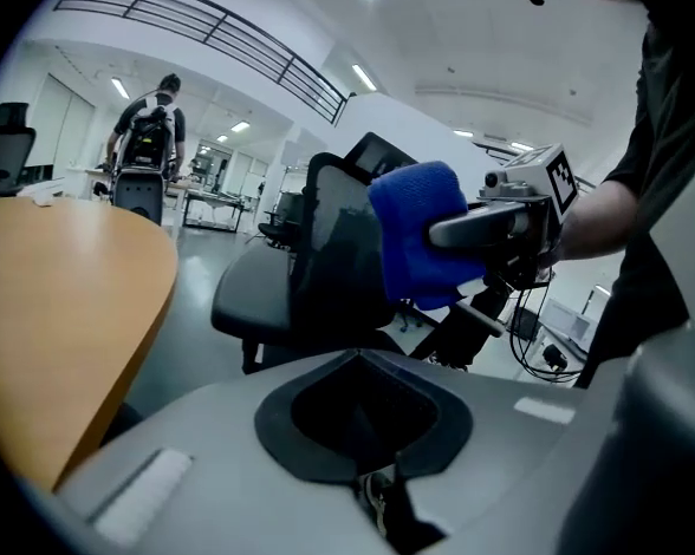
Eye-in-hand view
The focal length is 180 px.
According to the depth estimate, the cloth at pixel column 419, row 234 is 0.15 meters from the camera.
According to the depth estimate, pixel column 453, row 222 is 0.14 meters from the camera.
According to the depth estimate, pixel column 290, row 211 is 2.68 meters from the camera.
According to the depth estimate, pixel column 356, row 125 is 2.98 meters from the camera.
